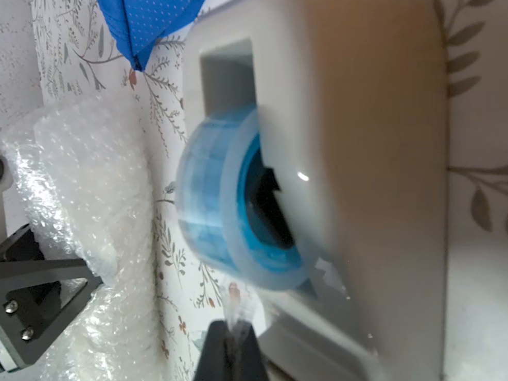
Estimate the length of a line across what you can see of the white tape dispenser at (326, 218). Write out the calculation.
True size: about 7.1 cm
Opposite edges: (179, 217), (445, 219)
Size in the image = sqrt((445 - 179)^2 + (219 - 217)^2) = 266 px
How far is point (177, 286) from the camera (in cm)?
25.4
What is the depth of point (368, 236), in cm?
7.8
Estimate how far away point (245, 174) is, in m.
0.08
